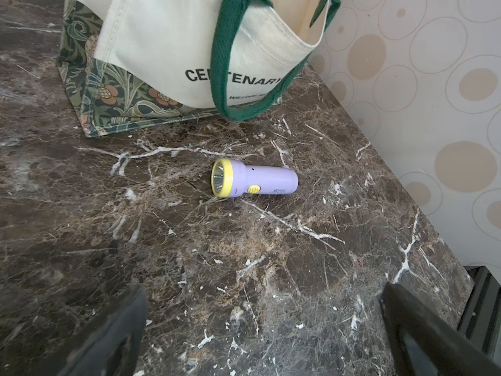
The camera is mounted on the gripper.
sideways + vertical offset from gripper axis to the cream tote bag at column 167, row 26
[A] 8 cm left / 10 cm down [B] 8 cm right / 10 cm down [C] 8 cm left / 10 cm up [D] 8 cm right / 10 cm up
[C]
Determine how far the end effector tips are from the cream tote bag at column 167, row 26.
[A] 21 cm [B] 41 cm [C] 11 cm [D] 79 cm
[A]
